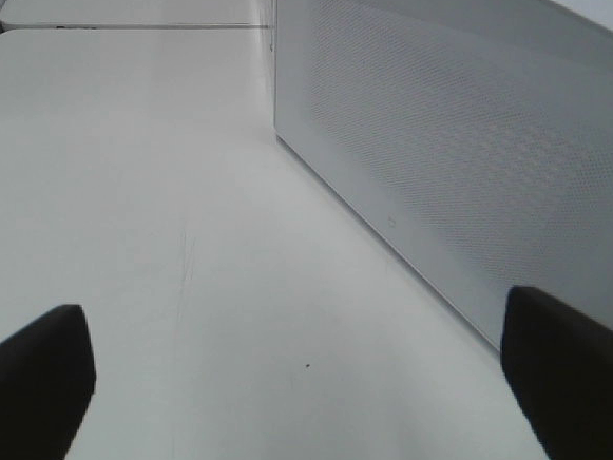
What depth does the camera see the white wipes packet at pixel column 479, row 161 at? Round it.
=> not visible
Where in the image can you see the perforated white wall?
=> column 472, row 155
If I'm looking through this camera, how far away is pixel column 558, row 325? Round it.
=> roughly 4 inches
